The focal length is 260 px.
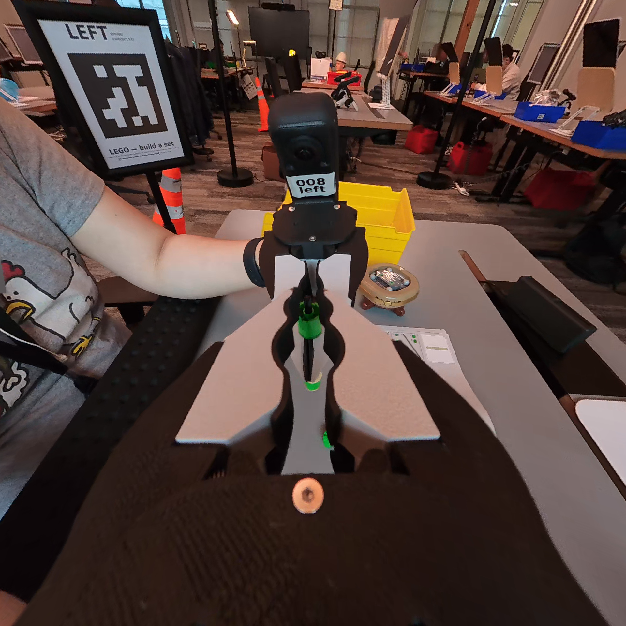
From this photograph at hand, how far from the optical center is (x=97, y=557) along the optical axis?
0.05 metres

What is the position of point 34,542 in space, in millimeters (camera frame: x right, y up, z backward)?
(-229, -188, -216)

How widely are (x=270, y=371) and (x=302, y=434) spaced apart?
25.6 cm

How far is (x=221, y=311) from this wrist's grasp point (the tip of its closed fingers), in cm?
33.1

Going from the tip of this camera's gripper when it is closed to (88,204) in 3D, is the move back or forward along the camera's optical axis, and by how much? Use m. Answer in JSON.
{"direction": "forward", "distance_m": 0.194}

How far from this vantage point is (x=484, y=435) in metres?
0.07

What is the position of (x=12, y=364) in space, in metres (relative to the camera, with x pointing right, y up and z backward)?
(-0.326, -0.055, -0.285)

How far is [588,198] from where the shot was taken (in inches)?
102.93

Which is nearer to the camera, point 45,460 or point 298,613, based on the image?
point 298,613

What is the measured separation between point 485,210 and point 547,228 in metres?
0.53

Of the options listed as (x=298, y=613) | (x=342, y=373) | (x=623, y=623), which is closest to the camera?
(x=298, y=613)

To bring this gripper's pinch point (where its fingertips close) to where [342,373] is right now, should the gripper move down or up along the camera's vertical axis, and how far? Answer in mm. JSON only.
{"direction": "down", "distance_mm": 32}

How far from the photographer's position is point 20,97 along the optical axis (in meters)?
1.92

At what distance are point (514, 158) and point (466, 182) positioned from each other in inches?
18.43

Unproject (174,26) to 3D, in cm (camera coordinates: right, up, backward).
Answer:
(-259.2, 537.0, -491.9)

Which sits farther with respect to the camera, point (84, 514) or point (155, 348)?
point (155, 348)

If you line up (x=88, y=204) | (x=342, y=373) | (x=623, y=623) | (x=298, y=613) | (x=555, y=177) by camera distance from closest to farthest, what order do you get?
1. (x=298, y=613)
2. (x=342, y=373)
3. (x=623, y=623)
4. (x=88, y=204)
5. (x=555, y=177)

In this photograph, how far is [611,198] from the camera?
1.70m

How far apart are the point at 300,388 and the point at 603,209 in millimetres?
2520

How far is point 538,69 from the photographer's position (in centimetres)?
289.5

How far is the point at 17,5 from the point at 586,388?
1129 millimetres

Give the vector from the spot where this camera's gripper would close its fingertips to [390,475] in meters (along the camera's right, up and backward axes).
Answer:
(0.017, -0.046, 0.100)

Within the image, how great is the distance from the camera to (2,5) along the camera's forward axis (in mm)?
4269

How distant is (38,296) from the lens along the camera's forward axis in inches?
12.37

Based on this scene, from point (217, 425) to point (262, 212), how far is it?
738 mm

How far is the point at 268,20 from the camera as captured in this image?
15.496 ft

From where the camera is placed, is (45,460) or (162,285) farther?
(162,285)
